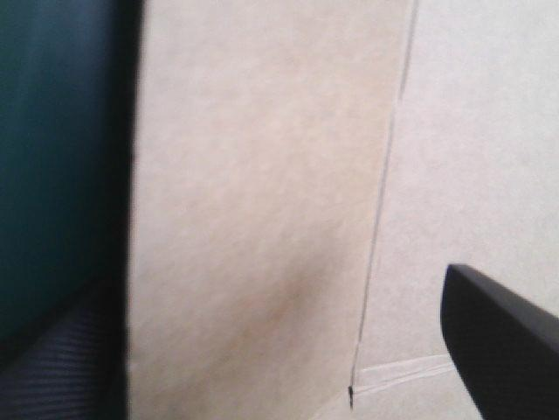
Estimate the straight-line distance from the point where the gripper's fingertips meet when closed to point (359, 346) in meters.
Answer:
0.08

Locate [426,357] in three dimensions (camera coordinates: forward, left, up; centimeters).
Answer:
(20.7, -7.2, -8.0)

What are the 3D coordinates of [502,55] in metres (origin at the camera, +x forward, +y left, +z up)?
(0.180, -0.094, 0.055)

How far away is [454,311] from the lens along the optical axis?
0.367 ft

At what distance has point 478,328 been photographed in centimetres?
10.1

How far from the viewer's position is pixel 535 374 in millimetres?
80

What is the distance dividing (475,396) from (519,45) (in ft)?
0.48

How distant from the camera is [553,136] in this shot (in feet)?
0.67

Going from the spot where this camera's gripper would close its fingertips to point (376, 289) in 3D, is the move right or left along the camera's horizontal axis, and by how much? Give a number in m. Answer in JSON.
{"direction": "right", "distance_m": 0.041}

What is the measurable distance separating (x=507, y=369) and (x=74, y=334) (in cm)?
9.2

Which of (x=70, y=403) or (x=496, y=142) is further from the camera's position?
(x=496, y=142)

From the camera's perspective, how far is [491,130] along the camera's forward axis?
0.19 meters

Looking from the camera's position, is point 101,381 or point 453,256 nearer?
point 101,381

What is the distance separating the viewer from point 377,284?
0.604 ft

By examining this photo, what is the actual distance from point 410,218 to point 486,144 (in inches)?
1.88

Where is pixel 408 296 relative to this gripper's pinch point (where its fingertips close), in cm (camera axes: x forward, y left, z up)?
(7.3, -5.7, -1.6)

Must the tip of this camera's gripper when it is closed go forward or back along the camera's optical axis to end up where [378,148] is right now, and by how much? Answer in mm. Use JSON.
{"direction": "forward", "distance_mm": 39}

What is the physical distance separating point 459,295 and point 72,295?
9.3 cm

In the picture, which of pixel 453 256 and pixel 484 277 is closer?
pixel 484 277

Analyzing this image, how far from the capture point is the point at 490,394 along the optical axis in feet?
0.32

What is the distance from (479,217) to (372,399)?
9.7cm

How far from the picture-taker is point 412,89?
167 mm

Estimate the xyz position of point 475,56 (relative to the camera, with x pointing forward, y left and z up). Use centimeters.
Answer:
(17.5, -8.0, 5.3)

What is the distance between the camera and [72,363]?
0.310 ft

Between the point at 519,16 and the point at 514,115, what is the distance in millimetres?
41
